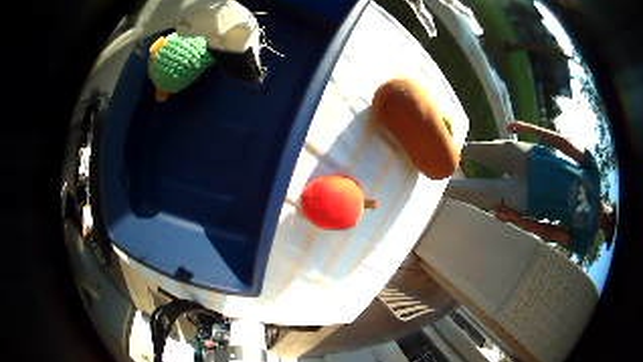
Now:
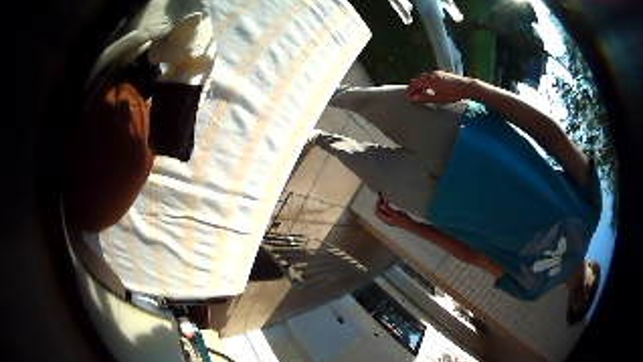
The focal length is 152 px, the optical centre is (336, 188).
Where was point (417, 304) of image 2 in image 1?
[461, 355]
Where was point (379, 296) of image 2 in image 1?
[423, 346]
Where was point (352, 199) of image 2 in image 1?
[419, 245]
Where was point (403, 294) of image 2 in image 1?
[449, 344]
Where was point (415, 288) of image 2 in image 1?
[463, 338]
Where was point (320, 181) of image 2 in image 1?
hidden
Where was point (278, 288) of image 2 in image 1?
hidden
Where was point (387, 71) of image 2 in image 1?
hidden
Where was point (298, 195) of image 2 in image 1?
hidden
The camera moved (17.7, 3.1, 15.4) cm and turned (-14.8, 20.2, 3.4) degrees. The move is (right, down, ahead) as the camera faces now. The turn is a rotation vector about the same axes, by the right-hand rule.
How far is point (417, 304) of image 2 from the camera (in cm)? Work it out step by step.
Same point in image 1: (461, 355)
Lens distortion: too large to triangulate
Estimated depth ~ 437.2 cm
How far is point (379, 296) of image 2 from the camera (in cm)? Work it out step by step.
Same point in image 1: (423, 346)
Lens distortion: too large to triangulate
Estimated depth ~ 460.6 cm
